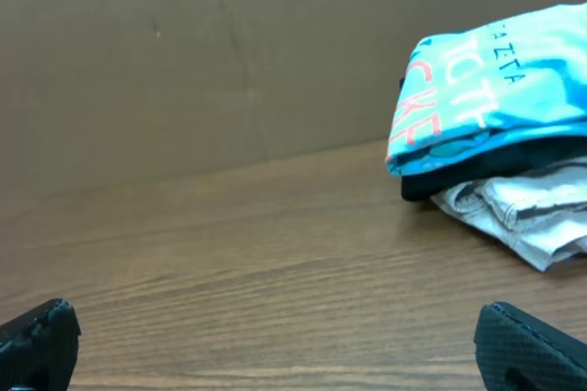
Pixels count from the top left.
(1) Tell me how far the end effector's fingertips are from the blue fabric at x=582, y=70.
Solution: That's about 32.4 cm.
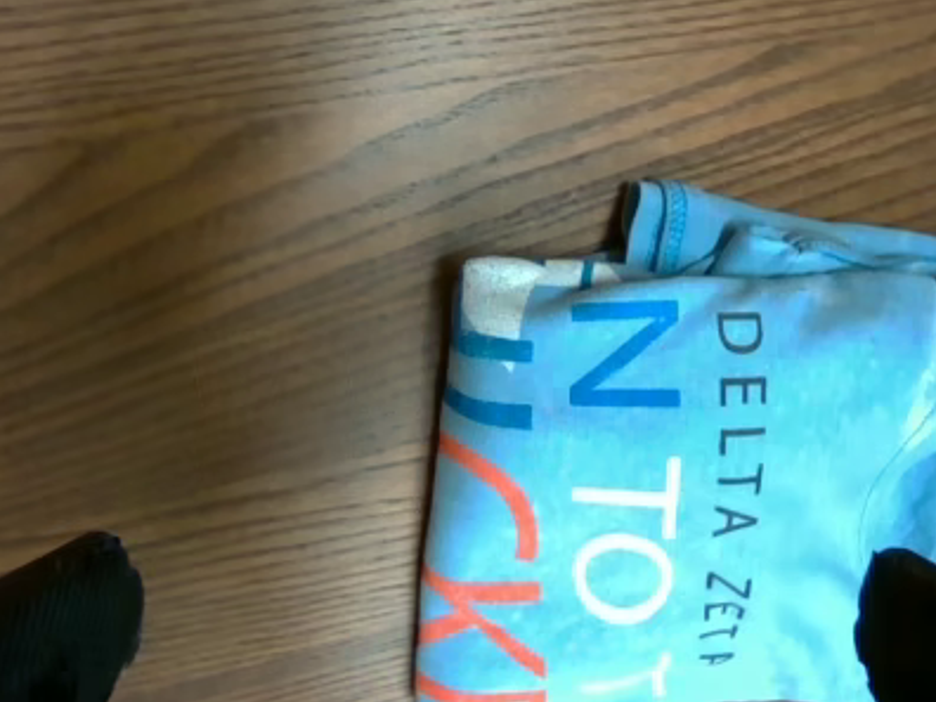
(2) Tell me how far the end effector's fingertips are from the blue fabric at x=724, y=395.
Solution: That's about 16.2 cm.
